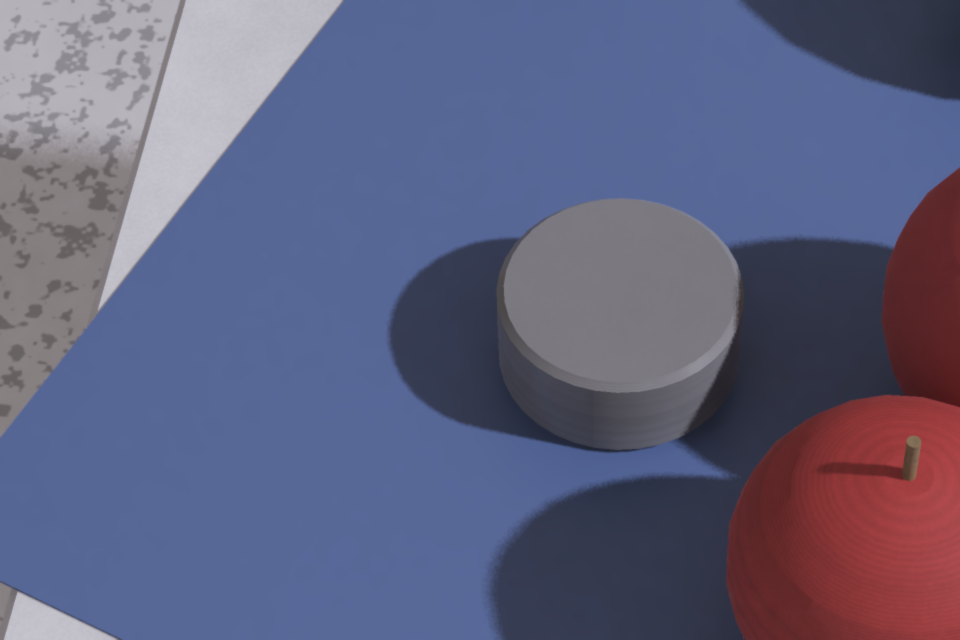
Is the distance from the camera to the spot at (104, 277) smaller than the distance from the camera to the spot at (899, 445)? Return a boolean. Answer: False
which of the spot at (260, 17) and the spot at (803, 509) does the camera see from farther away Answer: spot at (260, 17)
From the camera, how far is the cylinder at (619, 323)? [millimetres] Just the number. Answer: 580
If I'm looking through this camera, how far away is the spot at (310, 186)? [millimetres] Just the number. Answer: 633
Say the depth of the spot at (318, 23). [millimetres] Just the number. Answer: 663
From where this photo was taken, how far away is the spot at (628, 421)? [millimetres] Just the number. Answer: 579
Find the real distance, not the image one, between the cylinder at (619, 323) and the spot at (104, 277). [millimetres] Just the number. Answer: 115
